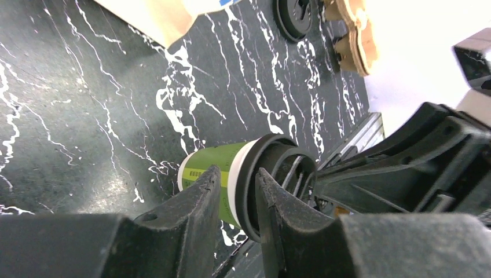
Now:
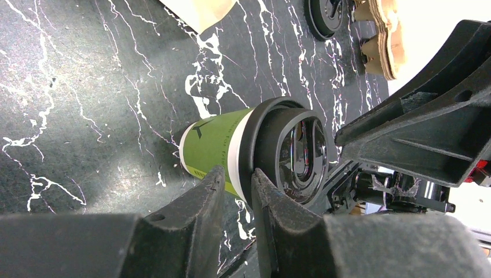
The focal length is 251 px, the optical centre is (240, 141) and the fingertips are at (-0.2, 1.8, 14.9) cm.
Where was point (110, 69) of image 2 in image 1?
[76, 91]
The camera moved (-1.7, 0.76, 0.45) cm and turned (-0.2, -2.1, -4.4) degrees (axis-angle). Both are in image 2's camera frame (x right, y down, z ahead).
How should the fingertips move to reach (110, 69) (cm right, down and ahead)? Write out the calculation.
Same point in image 1: (76, 91)
Lens distortion: small
Corrected for the turn = (76, 91) rotated by (0.2, 2.1, 4.4) degrees = (93, 79)
Parallax in x = 93 - 110 = -17 px
Pixels from centre = 93 - 240 = -147 px
Depth = (focal length × move right - pixels from centre × move ahead) / parallax = (251 × (-1.7) - (-147) × 0.45) / (-17) = (-426.7 - (-66.15)) / (-17) = -360.55 / (-17) = 21.2 cm
Right of the camera ≈ -11.1 cm
Down from the camera ≈ -6.2 cm
From the fingertips = (right, down, depth) - fingertips = (-11.1, -6.2, 21.2) - (-0.2, 1.8, 14.9) = (-10.9, -8.0, 6.3) cm
If I closed now, would that point be between the fingertips? no
